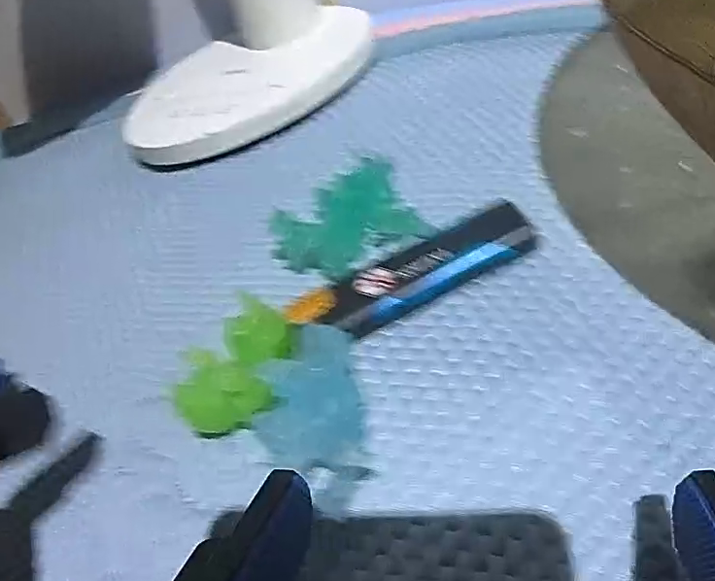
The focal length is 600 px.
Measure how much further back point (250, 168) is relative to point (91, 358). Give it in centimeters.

5.0 cm.

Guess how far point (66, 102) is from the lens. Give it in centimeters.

52.1 cm.

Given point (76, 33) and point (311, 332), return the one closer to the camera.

Point (311, 332).

